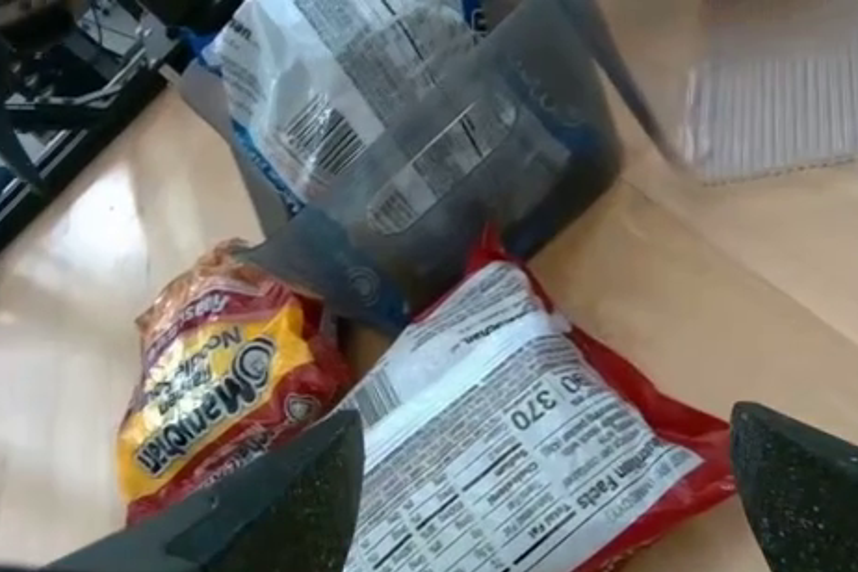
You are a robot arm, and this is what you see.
With respect to the fingertips, the blue packet at (400, 151) shows up on the left side of the frame.
Relative to the red-and-white packet at (511, 446), the blue packet at (400, 151) is, in the camera's directions, 3.5 centimeters left, 8.9 centimeters up and 3.7 centimeters forward.
